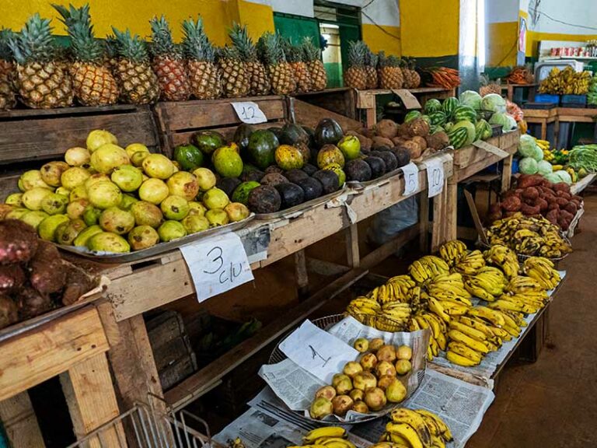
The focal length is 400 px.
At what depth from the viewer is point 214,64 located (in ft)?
9.23

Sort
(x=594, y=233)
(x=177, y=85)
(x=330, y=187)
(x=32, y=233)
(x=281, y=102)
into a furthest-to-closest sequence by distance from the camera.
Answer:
(x=594, y=233) → (x=281, y=102) → (x=177, y=85) → (x=330, y=187) → (x=32, y=233)

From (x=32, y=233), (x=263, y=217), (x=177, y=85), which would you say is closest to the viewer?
(x=32, y=233)

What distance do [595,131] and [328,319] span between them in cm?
740

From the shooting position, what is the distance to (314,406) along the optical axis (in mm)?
1697

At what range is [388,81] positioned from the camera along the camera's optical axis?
15.6 feet

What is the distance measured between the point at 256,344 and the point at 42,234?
48.0 inches

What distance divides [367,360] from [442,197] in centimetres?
182

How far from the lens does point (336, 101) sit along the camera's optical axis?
425 cm

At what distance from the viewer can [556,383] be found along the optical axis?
260cm

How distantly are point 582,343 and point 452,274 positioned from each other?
116 centimetres

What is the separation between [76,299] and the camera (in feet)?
3.78

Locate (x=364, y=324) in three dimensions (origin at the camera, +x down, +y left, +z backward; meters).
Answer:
(0.57, -0.38, -2.28)

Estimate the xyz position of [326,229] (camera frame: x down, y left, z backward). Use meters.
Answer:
(0.03, -0.14, -2.03)

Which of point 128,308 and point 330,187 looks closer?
point 128,308

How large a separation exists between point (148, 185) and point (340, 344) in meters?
1.22

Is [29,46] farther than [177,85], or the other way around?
[177,85]

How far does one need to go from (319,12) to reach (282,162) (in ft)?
19.0

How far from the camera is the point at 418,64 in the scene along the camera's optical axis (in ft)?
23.9

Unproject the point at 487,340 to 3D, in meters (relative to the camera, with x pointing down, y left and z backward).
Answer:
(0.64, -1.03, -2.21)

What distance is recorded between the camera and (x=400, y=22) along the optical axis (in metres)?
7.34

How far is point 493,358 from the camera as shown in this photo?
2164 mm

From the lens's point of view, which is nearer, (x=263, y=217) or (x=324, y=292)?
(x=263, y=217)
